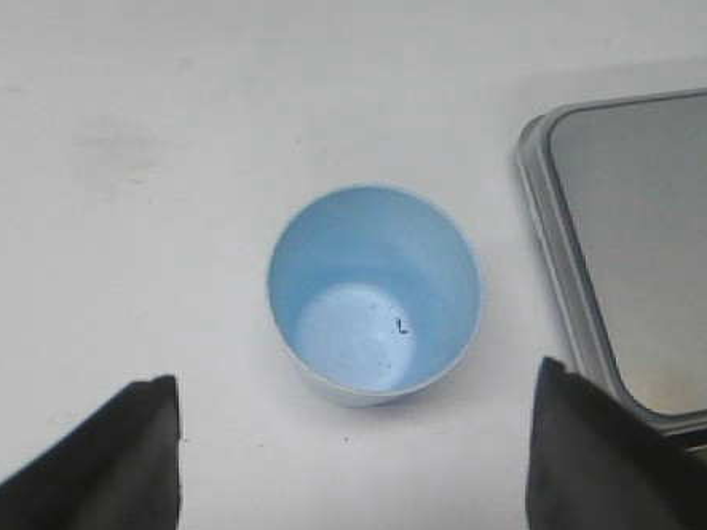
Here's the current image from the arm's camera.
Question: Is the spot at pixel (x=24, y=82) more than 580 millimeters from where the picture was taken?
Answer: No.

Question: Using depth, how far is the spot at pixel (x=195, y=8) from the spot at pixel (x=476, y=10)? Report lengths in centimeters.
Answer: 15 centimeters.

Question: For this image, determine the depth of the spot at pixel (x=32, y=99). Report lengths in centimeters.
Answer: 37 centimeters.

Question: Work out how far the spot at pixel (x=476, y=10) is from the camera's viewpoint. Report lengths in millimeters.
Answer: 415 millimeters.

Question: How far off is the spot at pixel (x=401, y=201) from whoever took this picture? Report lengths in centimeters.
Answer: 29 centimeters.

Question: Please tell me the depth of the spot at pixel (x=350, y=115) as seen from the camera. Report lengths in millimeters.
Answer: 385 millimeters.

